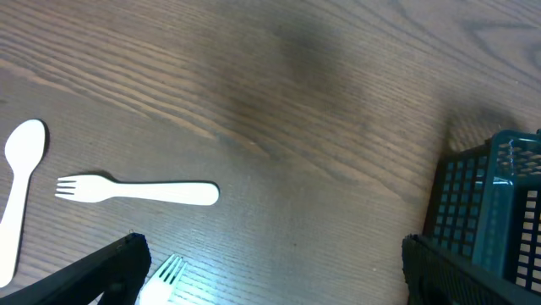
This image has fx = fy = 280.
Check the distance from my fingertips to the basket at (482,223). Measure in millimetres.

237

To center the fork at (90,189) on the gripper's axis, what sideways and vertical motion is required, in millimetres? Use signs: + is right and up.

[-182, -81]

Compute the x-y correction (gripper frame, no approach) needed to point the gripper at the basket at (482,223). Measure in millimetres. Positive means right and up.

[186, -89]

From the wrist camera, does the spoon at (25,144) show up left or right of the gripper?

left

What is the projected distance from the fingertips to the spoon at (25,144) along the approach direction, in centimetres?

17.8

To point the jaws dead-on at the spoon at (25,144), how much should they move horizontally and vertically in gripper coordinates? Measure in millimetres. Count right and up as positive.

[-248, -41]

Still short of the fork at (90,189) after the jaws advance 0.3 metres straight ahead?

no

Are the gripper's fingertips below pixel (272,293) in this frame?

no

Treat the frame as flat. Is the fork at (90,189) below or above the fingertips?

above

